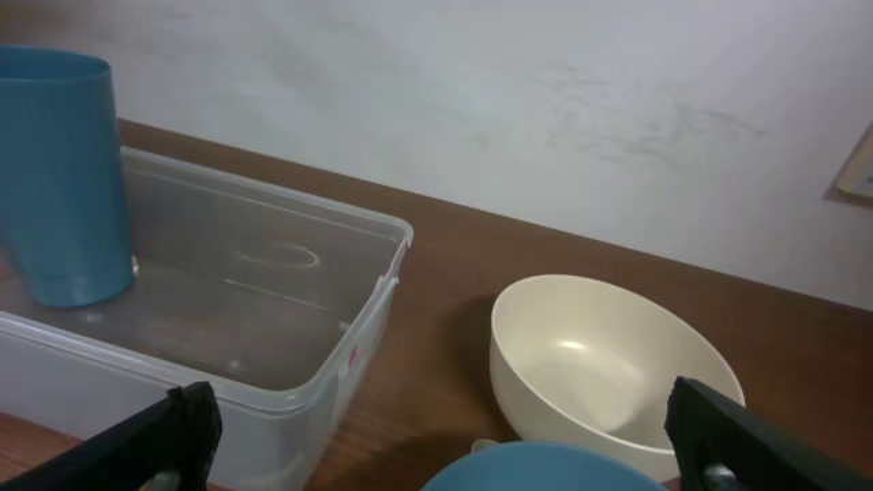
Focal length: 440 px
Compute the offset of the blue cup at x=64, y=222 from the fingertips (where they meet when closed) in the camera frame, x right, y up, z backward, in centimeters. (-24.5, 4.9, -19.8)
